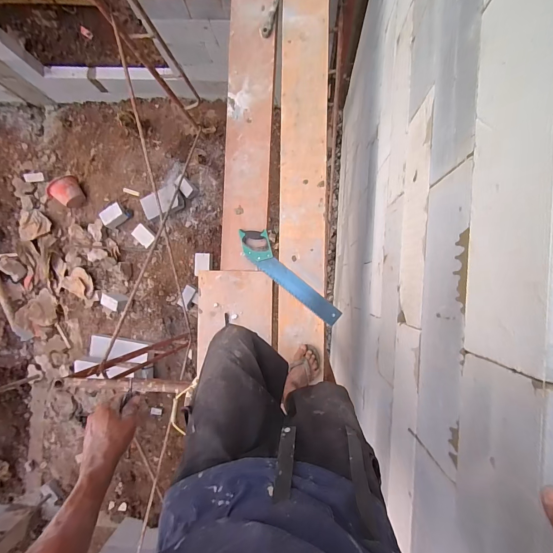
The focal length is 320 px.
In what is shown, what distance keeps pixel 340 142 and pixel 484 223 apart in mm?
2321

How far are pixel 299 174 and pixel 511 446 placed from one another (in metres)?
1.02

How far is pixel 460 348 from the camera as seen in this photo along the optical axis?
555 mm

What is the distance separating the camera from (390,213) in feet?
3.52

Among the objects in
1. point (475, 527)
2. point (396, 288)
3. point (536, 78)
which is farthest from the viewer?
point (396, 288)

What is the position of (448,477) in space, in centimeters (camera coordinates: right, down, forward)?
(31.2, 36.5, 55.9)

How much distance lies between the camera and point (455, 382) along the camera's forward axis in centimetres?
56.3

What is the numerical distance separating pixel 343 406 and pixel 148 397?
2.34 meters

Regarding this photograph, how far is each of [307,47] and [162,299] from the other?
200.5 cm

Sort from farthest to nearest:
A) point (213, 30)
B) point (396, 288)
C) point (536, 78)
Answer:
point (213, 30)
point (396, 288)
point (536, 78)

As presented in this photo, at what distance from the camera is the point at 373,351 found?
1171mm

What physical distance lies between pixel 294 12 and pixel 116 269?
205.1 cm

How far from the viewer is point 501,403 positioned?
1.423 feet

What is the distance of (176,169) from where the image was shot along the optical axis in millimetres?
2486

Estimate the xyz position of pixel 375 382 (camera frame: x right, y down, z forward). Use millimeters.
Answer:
(354, 380, 1119)

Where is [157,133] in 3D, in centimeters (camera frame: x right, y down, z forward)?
(-92.6, -111.1, 255.7)

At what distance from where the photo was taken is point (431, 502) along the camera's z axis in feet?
2.04

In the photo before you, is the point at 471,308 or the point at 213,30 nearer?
the point at 471,308

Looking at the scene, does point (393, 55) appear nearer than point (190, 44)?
Yes

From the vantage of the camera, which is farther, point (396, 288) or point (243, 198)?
point (243, 198)

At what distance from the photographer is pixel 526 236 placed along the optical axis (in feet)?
1.34

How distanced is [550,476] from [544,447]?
3.0 cm

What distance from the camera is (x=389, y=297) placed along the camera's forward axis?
1019mm
